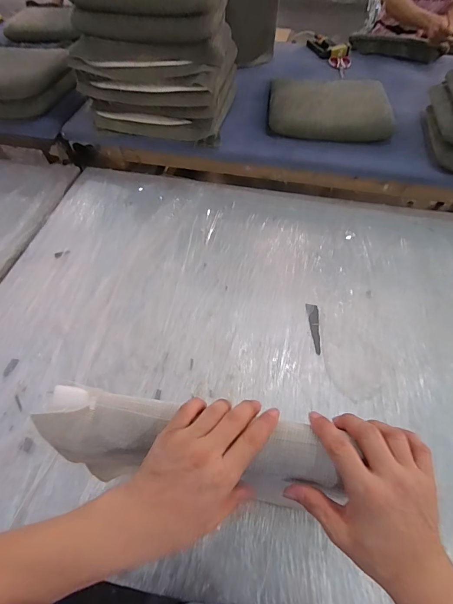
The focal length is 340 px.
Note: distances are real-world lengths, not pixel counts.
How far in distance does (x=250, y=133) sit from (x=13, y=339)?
40.00 inches

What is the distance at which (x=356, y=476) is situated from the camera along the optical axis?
0.317m

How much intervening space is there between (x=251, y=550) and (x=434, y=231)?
42.20 inches

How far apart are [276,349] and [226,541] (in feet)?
1.452

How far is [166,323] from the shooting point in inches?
37.59

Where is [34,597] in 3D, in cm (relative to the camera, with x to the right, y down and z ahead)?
(-14.9, 23.0, 26.4)

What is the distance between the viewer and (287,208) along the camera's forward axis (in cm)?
121.7

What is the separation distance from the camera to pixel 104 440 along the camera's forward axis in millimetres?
388

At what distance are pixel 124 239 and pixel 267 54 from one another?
1.156 meters

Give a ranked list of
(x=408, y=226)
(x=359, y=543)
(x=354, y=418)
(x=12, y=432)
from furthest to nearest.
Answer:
(x=408, y=226), (x=12, y=432), (x=354, y=418), (x=359, y=543)

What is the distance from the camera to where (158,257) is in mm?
1086

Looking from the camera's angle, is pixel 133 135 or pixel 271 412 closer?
pixel 271 412

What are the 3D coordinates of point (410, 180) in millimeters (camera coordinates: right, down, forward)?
(639, -422, 1176)

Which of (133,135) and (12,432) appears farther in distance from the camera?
(133,135)

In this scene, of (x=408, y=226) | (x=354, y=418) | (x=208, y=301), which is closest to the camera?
(x=354, y=418)

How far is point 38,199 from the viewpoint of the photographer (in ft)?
4.069

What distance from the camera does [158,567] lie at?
0.658m

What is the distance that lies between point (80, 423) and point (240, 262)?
0.778 metres

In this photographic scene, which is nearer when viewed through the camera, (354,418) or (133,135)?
(354,418)

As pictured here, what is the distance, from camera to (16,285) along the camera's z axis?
3.413ft

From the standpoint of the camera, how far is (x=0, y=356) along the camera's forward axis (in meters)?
0.896

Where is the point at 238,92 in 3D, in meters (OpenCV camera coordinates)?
(0.049, -0.861, 1.391)

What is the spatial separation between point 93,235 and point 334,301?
2.662 ft
